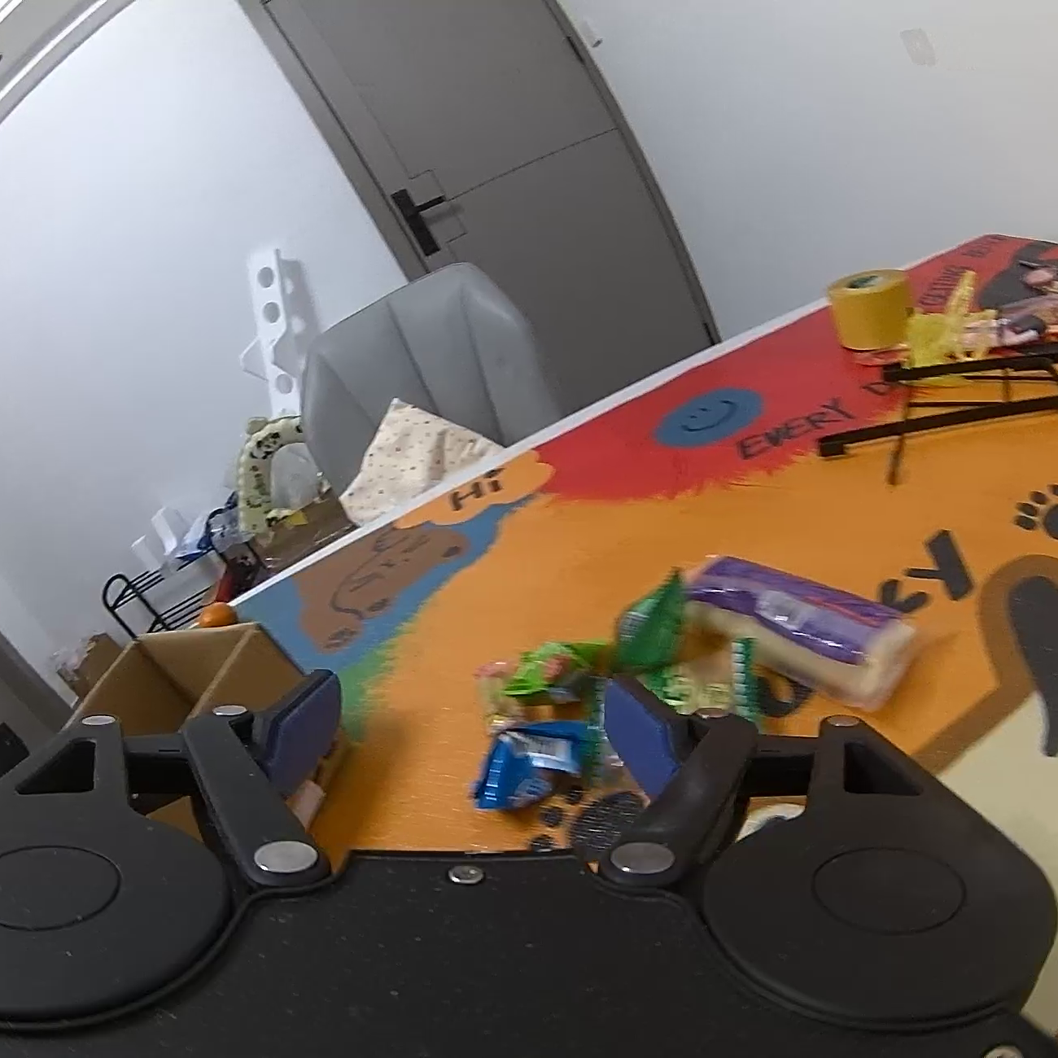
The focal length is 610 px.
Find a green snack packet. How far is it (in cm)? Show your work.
Pixel: (649, 630)
Opposite edges: (620, 617), (683, 623)
Size in pixels = √((683 - 620)² + (623 - 617)²) = 63 px
Actual size ≈ 2.9 cm
Distance = focal length × actual size / size in pixels = 610 × 2.9 / 63 = 28.1 cm
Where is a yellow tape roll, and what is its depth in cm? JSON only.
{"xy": [871, 303], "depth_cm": 38.5}
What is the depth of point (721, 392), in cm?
48.5
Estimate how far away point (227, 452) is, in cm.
204.8
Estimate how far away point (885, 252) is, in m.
0.802
